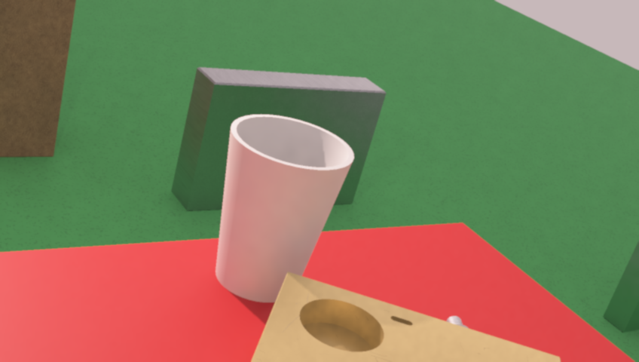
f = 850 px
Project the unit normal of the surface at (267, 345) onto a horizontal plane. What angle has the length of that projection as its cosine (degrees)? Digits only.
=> 90
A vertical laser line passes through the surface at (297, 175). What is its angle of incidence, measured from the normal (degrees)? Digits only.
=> 84
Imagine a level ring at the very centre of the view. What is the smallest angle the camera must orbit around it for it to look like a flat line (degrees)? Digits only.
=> 23
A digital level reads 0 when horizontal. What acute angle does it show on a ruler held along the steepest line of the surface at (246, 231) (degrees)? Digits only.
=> 83
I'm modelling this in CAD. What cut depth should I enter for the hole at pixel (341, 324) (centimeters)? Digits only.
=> 1.4
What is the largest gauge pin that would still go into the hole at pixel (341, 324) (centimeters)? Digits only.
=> 4.1
